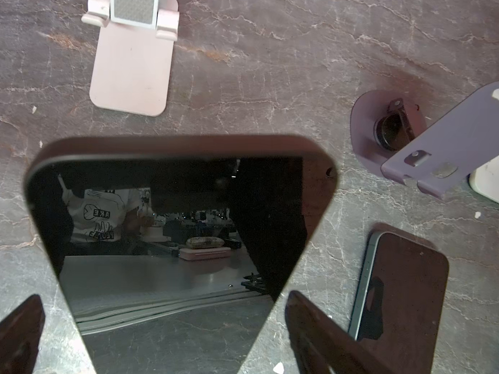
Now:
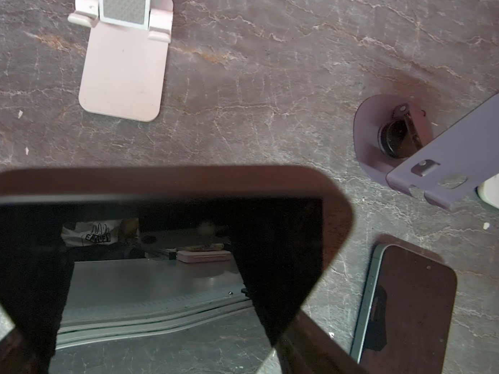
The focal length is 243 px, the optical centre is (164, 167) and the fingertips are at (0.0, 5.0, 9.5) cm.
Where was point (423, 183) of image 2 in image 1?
[416, 173]
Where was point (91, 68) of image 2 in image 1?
[100, 66]
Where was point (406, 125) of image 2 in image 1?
[400, 118]
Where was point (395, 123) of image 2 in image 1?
[390, 117]
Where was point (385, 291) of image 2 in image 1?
[381, 280]
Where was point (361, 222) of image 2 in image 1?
[357, 210]
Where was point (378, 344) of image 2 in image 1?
[375, 333]
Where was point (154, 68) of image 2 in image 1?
[160, 66]
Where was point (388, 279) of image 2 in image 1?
[383, 264]
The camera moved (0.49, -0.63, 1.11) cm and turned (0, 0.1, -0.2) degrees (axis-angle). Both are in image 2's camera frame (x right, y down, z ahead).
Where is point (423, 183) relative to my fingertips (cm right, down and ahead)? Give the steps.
Match in image 1: (416, 173)
Lens distortion: small
Corrected for the turn = (416, 173) rotated by (0, -0.1, 0.2) degrees = (415, 174)
Disparity in y = 174 − 183 = -9 px, too small to triangulate
Depth by eye ≈ 19.0 cm
Right of the camera ≈ 20.4 cm
Down from the camera ≈ 1.2 cm
From the fingertips = (right, down, depth) − fingertips = (20.4, 1.2, 19.0) − (0.0, 5.0, 9.5) = (20.4, -3.8, 9.5) cm
Between the fingers? no
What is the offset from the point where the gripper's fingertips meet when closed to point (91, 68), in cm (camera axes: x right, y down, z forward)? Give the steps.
Match in image 1: (100, 66)
Lens distortion: small
Corrected for the turn = (100, 66) rotated by (0, -0.1, 0.2) degrees = (100, 66)
Disparity in x = 100 − 91 = 9 px, too small to triangulate
Depth by eye ≈ 20.0 cm
Right of the camera ≈ -6.0 cm
Down from the camera ≈ -7.6 cm
From the fingertips = (right, down, depth) − fingertips = (-6.0, -7.6, 20.0) − (0.0, 5.0, 9.5) = (-6.0, -12.6, 10.5) cm
Between the fingers? no
